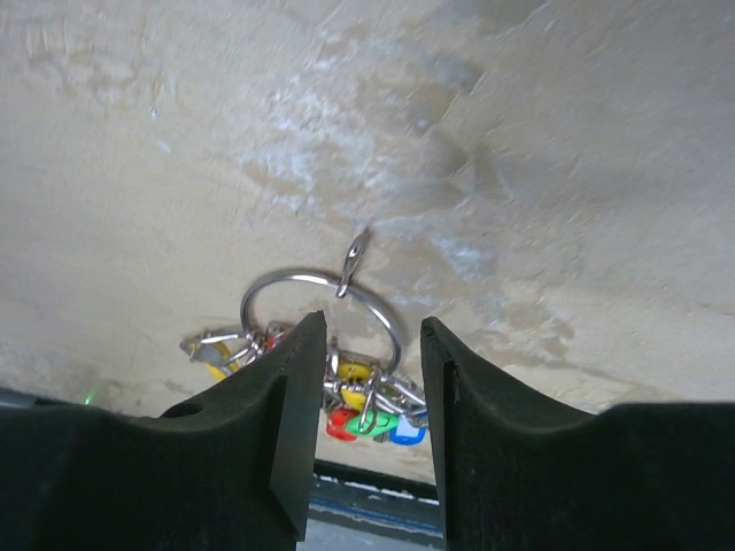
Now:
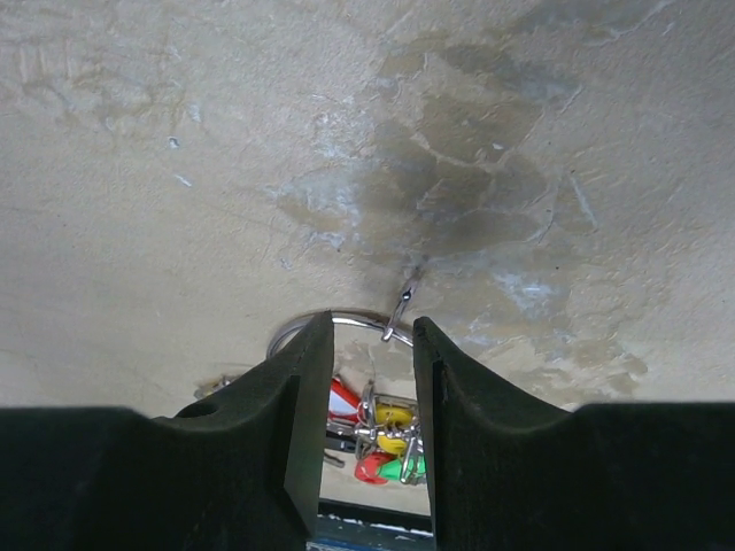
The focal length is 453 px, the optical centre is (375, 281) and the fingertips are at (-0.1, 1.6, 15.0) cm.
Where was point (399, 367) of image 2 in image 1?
[357, 325]
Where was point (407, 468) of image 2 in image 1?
[365, 420]
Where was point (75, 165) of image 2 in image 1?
[73, 130]
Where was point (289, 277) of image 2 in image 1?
[257, 236]
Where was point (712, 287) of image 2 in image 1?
[619, 257]
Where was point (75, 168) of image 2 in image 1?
[73, 132]
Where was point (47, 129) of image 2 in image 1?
[49, 97]
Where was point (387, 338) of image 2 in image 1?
[341, 294]
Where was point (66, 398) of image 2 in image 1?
[67, 347]
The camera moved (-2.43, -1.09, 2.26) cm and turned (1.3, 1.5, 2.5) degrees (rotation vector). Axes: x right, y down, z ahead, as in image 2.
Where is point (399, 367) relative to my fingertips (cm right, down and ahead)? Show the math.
In image 1: (357, 325)
Lens distortion: small
Corrected for the turn = (357, 325) rotated by (-1.3, -1.5, -2.5) degrees = (347, 336)
Shift in x = 347 − 399 = -52 px
Pixels from centre = 347 − 375 = -28 px
Depth = (focal length × move right − pixels from centre × move ahead) / shift = (453 × (-2.43) − (-28) × 2.26) / (-52) = (-1100.79 − (-63.28)) / (-52) = -1037.51 / (-52) = 20.0 cm
Right of the camera = (x − centre x) × depth / focal length = (399 − 375) × 20.0 / 453 = 1.1 cm
Down from the camera = (y − centre y) × depth / focal length = (367 − 281) × 20.0 / 453 = 3.8 cm
Offset = (right, down, depth) − fingertips = (1.1, 3.8, 20.0) − (-0.1, 1.6, 15.0) = (1.2, 2.2, 5.0) cm
Would closing now pinch that exact spot? no
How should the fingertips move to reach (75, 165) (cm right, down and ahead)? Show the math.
In image 1: (73, 130)
Lens distortion: small, but the parallax is too slight for a reliable depth
Depth by eye ≈ 14.7 cm
Right of the camera ≈ -9.9 cm
Down from the camera ≈ -3.8 cm
Offset = (right, down, depth) − fingertips = (-9.9, -3.8, 14.7) − (-0.1, 1.6, 15.0) = (-9.8, -5.4, -0.3) cm
Would closing now pinch that exact spot? no
